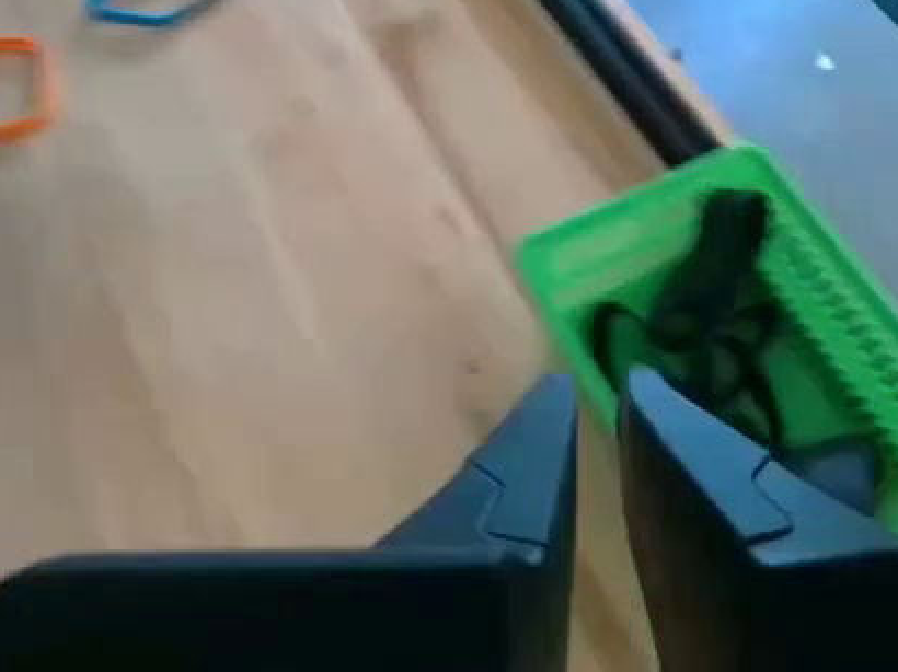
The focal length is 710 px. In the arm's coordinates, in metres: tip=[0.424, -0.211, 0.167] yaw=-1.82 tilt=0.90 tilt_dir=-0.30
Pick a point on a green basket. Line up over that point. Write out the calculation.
Green basket: pixel (857, 368)
Going straight down, the gripper lands at: (536, 573)
Error right in the image ≈ 0.120 m
Error up in the image ≈ 0.071 m
Image right, in the arm's axes = (cos(yaw), sin(yaw)) = (cos(-1.82), sin(-1.82)) = (-0.247, -0.969)
Image up, in the arm's axes = (-sin(yaw), cos(yaw)) = (0.969, -0.247)
Move = error right * image right + error up * image up = 0.120 * (-0.247, -0.969) + 0.071 * (0.969, -0.247) = (0.039, -0.134) m
New position = tip + move = (0.424, -0.211) + (0.039, -0.134) = (0.463, -0.345) m
Distance to move = sqrt(0.039^2 + (-0.134)^2) = 0.140 m
Lined up already (within 0.02 m)? 0.140 >= 0.02, so no
